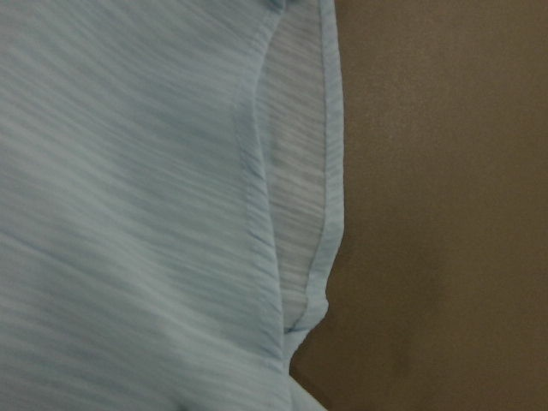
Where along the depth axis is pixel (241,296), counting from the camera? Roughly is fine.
around 16 cm

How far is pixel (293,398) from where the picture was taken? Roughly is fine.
around 16 cm

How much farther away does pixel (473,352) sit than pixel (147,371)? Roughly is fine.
around 3 cm

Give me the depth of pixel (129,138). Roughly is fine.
around 15 cm

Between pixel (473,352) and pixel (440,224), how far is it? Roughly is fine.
around 6 cm

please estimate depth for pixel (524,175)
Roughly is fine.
around 18 cm

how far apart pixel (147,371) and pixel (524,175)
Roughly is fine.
around 18 cm

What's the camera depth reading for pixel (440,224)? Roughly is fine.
around 18 cm

